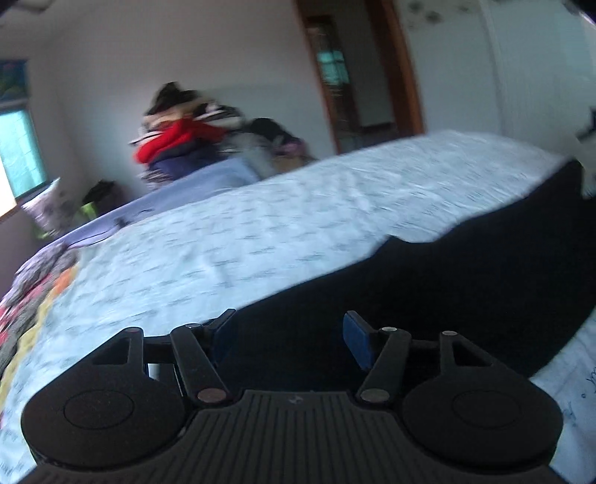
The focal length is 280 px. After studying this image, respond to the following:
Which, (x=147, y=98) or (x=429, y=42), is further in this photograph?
(x=147, y=98)

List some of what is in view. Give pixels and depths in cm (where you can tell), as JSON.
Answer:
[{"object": "white printed sheet", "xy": [298, 212], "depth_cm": 51.6}, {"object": "wooden doorway", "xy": [358, 75], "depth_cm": 353.4}, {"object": "colourful quilt", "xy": [26, 298]}, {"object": "window", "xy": [19, 156]}]

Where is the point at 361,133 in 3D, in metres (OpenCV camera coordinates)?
(1.018, -1.795, 4.015)

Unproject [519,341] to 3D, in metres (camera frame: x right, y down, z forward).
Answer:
(0.187, 0.078, 0.166)

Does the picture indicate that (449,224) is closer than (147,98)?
Yes

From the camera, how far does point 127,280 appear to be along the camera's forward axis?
0.460 meters

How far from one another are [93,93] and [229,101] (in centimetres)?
151.0

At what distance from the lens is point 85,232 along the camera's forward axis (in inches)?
43.47

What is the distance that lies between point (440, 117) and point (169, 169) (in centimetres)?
181.0

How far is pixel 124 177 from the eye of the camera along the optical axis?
239.8 cm

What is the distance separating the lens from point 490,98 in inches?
33.67

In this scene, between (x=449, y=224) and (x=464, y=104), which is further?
(x=464, y=104)

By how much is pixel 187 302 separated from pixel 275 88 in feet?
8.115

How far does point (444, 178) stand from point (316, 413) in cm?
56.5

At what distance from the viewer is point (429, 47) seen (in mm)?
1098

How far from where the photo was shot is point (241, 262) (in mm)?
422

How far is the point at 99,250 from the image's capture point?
0.668 m

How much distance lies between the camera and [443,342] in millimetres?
82
